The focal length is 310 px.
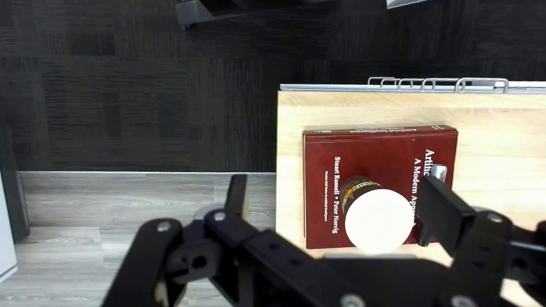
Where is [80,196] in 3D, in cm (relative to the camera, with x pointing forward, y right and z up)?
(146.6, -89.5, -19.9)

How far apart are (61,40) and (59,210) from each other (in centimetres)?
76.9

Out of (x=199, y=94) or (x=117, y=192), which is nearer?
(x=199, y=94)

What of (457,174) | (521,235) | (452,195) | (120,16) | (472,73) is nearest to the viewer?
(521,235)

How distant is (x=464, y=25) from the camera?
52.86 inches

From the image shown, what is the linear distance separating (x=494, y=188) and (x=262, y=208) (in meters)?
1.064

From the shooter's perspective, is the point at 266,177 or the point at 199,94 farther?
the point at 266,177

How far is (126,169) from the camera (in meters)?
1.440

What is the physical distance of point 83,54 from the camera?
1326 mm

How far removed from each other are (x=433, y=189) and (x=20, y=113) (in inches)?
67.25

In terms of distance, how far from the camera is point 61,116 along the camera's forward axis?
1.381m

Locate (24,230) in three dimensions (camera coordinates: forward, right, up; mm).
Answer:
(1469, -1157, -357)

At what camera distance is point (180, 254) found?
0.108 meters

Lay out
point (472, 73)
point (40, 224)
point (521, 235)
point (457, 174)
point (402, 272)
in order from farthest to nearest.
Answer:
1. point (40, 224)
2. point (472, 73)
3. point (457, 174)
4. point (521, 235)
5. point (402, 272)

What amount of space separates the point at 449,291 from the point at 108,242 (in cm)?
172.6

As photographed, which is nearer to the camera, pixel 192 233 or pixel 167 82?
pixel 192 233

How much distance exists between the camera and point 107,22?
1.301 meters

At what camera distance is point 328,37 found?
52.53 inches

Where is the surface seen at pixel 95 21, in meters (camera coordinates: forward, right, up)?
(1.300, -0.728, 0.542)

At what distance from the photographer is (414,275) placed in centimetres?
8.9

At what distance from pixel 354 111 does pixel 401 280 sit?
458mm

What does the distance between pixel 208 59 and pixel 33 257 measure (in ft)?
4.223

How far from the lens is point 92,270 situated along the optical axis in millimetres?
1562
